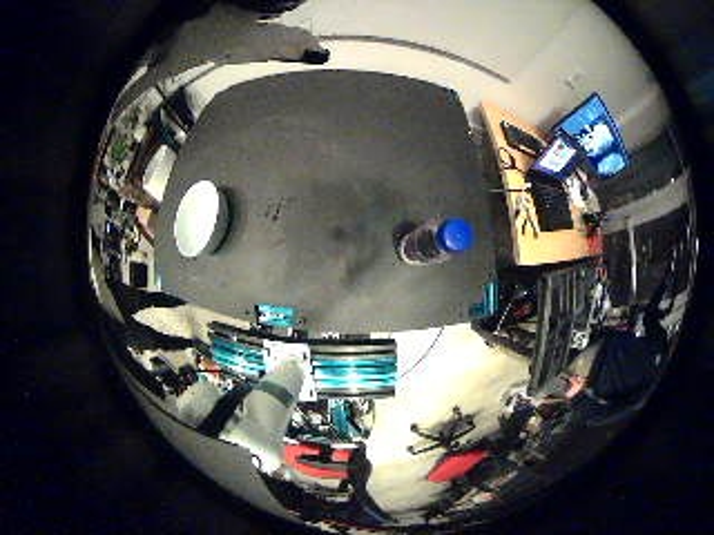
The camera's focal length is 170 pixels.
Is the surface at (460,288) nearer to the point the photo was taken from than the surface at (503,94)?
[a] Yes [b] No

[a]

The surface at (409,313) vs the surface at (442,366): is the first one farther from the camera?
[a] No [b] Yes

[a]

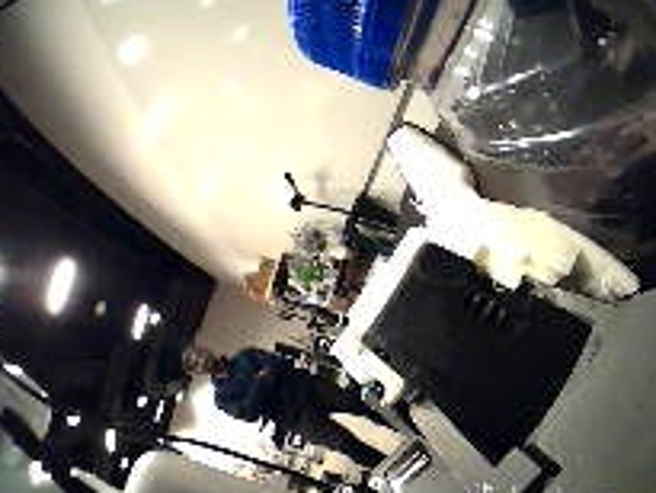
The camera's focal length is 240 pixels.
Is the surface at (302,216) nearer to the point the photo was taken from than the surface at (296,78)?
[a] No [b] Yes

[a]

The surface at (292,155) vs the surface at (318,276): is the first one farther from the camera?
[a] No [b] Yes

[a]

